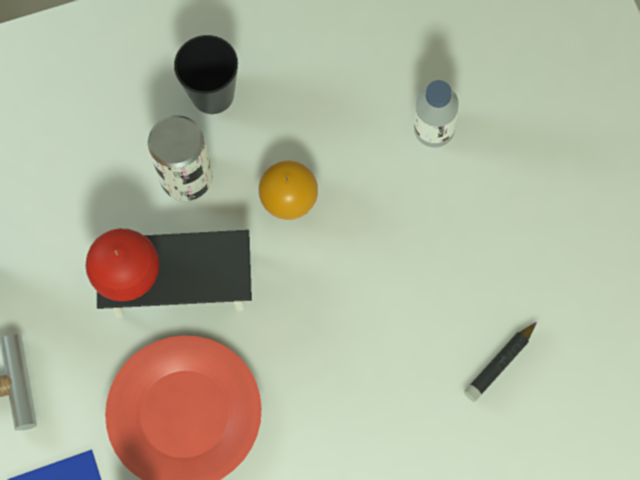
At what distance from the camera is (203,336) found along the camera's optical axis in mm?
1823

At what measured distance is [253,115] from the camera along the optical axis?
1911 mm

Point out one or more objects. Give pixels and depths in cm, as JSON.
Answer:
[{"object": "plate", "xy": [183, 410], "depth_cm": 179.2}, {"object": "cup", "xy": [207, 72], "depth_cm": 191.7}]

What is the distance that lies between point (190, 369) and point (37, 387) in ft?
0.60

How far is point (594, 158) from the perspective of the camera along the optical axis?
188.2 centimetres

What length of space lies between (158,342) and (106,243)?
0.15 meters

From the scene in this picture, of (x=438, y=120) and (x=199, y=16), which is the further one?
(x=199, y=16)

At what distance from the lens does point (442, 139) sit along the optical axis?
6.134 ft

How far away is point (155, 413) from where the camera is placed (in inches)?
70.53

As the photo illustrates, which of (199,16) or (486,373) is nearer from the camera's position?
(486,373)

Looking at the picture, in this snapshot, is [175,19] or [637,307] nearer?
[637,307]

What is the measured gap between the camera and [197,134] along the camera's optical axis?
5.817ft

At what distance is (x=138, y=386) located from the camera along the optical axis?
1797 mm

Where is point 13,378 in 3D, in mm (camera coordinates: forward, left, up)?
(1786, 359, -162)

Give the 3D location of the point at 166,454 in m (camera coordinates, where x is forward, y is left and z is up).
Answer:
(1.776, 0.179, -0.250)

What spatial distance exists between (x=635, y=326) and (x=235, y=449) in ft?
1.62

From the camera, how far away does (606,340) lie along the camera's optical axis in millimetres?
1810

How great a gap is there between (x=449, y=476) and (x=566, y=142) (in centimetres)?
44.2
